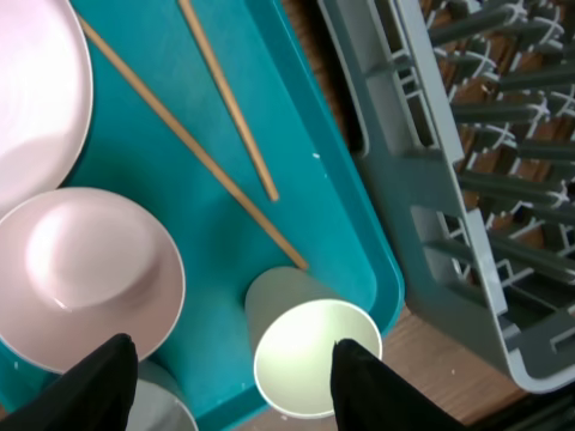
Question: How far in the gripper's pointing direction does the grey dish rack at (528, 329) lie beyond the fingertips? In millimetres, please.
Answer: I'd say 139 millimetres.

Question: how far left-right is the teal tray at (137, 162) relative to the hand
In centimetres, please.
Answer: Should be 6.7 centimetres left.

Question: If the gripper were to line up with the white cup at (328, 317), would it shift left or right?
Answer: Going by the photo, right.

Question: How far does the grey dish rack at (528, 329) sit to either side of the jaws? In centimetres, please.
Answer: From here, 20.8 centimetres right.

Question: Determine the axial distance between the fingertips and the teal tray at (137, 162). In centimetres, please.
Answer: About 18.5 centimetres along the axis.

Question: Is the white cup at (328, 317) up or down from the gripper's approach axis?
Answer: Go down.

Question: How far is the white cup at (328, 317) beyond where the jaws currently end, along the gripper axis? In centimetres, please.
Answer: It's 12.0 centimetres.

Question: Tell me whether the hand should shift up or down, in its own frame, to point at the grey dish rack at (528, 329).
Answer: Move the gripper down.

